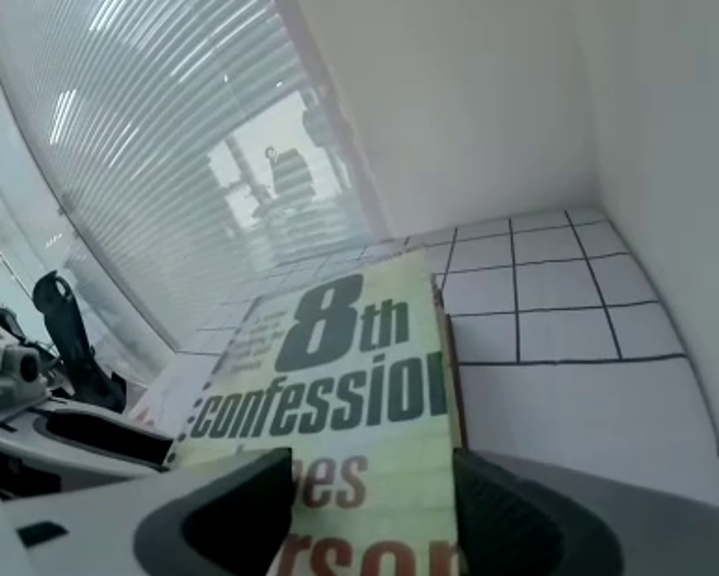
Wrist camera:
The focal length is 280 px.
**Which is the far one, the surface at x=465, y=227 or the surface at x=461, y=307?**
surface at x=465, y=227

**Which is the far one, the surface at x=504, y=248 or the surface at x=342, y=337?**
surface at x=504, y=248

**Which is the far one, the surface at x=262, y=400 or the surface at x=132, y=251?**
surface at x=132, y=251

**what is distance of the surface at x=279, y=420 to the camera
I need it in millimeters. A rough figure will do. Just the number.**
112

